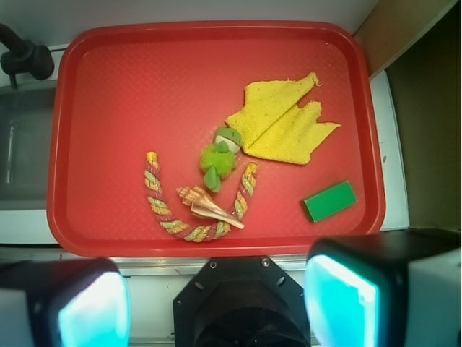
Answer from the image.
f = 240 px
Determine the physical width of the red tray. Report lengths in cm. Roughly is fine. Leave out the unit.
41
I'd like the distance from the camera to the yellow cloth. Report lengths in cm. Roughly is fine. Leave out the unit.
30
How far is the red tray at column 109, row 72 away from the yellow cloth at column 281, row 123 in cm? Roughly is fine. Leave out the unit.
23
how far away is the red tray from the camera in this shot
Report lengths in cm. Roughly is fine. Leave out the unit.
30
